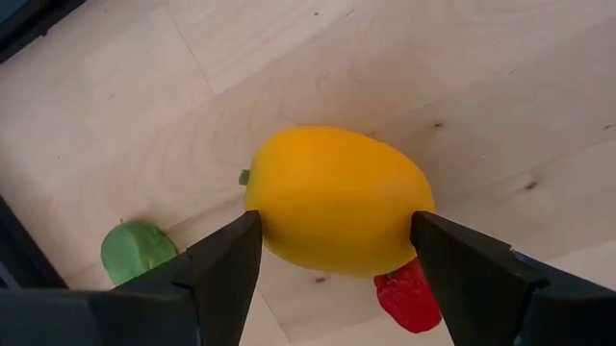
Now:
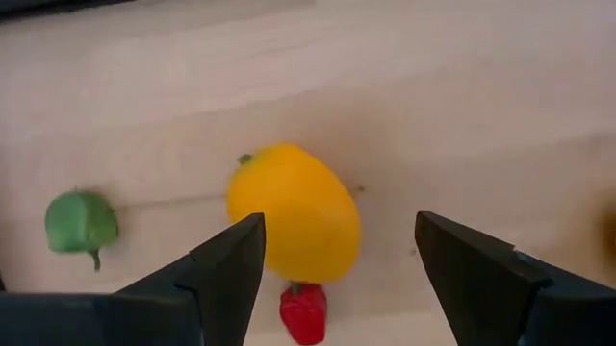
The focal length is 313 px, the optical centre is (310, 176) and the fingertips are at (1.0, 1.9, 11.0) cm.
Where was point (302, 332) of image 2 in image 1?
[410, 317]
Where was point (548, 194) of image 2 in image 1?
out of view
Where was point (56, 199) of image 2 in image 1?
[105, 239]
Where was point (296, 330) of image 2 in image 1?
[402, 316]
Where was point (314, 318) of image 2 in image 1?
[421, 300]
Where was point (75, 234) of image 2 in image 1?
[134, 266]
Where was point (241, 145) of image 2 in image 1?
[266, 126]
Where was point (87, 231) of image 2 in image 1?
[144, 260]
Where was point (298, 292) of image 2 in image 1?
[394, 274]
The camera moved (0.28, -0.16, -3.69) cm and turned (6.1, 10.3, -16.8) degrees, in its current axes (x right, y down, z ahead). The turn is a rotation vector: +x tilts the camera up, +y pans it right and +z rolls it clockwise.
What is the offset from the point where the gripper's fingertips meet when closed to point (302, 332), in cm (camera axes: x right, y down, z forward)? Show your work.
Match in image 1: (410, 317)
Lens distortion: small
Without the rotation = (410, 317) rotated by (-6.1, -10.3, 16.8) degrees = (305, 370)
Disparity in y = 370 − 332 = 38 px
Pixels from centre = 370 − 176 = 194 px
Depth = (focal length × move down − pixels from centre × move ahead) ÷ disparity = (313 × (-0.16) − 194 × (-3.69)) ÷ 38 = (-50.08 − (-715.86)) ÷ 38 = 665.78 ÷ 38 = 17.5 cm
Right of the camera = (x − centre x) × depth ÷ focal length = (302 − 310) × 17.5 ÷ 313 = -0.4 cm
Down from the camera = (y − centre y) × depth ÷ focal length = (332 − 176) × 17.5 ÷ 313 = 8.7 cm
Offset = (right, down, depth) − fingertips = (-0.4, 8.7, 17.5) − (1.0, 1.9, 11.0) = (-1.4, 6.8, 6.5) cm
Between the fingers? no
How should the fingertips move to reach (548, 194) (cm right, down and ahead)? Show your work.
Match in image 1: out of view, so can't triangulate
Estimated depth ≈ 18.5 cm
Right of the camera = (x − centre x) × depth ÷ focal length = (548 − 310) × 18.5 ÷ 313 = 14.1 cm
Down from the camera = (y − centre y) × depth ÷ focal length = (194 − 176) × 18.5 ÷ 313 = 1.1 cm
Offset = (right, down, depth) − fingertips = (14.1, 1.1, 18.5) − (1.0, 1.9, 11.0) = (13.1, -0.8, 7.5) cm
Between the fingers? no
